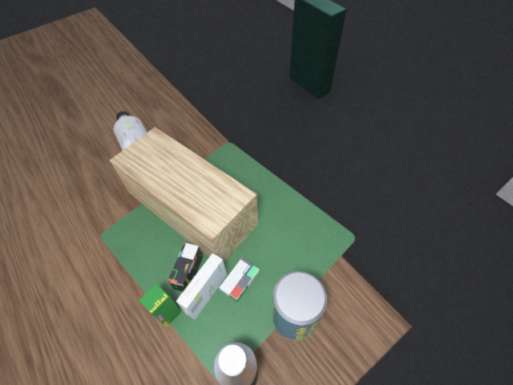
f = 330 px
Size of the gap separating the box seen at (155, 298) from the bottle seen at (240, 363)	0.111 metres
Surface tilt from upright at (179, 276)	90 degrees
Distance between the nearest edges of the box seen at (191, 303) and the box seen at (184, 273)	0.017 metres
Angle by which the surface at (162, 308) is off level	89 degrees
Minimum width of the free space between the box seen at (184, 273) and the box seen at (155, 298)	0.020 metres
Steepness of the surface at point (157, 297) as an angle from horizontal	0 degrees
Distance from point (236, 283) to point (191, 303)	0.095 metres
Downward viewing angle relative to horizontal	55 degrees
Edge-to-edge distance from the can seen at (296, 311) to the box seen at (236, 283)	0.054 metres
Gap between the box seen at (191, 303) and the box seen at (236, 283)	0.005 metres
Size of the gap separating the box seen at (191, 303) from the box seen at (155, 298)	0.007 metres
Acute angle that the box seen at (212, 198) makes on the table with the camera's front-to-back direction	49 degrees
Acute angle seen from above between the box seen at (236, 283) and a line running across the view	55 degrees
